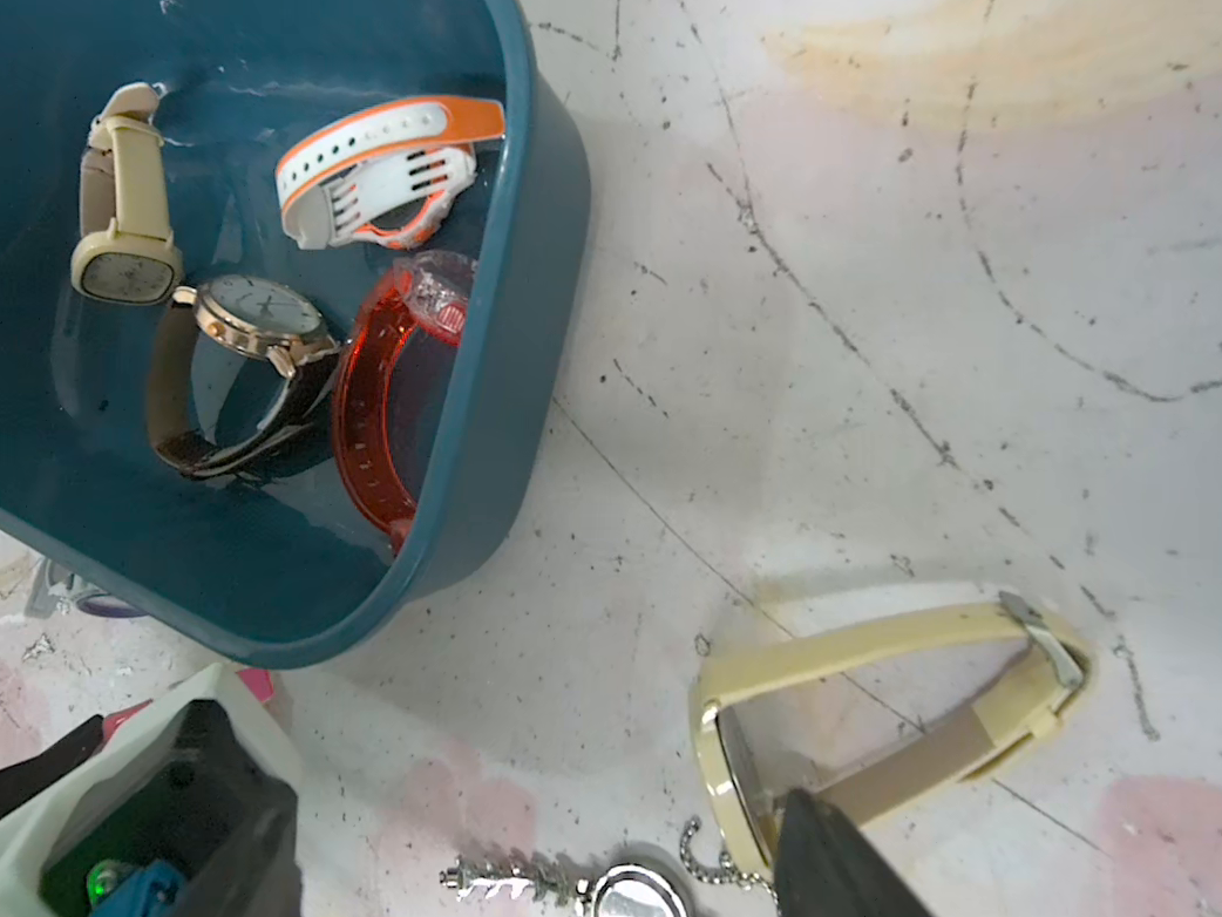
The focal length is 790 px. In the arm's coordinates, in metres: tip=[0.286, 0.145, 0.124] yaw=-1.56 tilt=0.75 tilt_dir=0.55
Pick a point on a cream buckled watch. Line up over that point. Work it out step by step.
Cream buckled watch: at (1024, 704)
Going straight down, the gripper lands at: (699, 723)
Gap right in the picture ≈ 0.060 m
Gap up in the picture ≈ 0.005 m
Picture right, in the arm's axes = (cos(yaw), sin(yaw)) = (cos(-1.56), sin(-1.56)) = (0.011, -1.000)
Picture up, in the arm's axes = (-sin(yaw), cos(yaw)) = (1.000, 0.011)
Move = gap right * picture right + gap up * picture up = 0.060 * (0.011, -1.000) + 0.005 * (1.000, 0.011) = (0.006, -0.060) m
Goal = tip + move = (0.286, 0.145) + (0.006, -0.060) = (0.292, 0.085) m
Distance to move = sqrt(0.006^2 + (-0.060)^2) = 0.060 m
Lined up to begin with (within 0.02 m)? 0.060 >= 0.02, so no
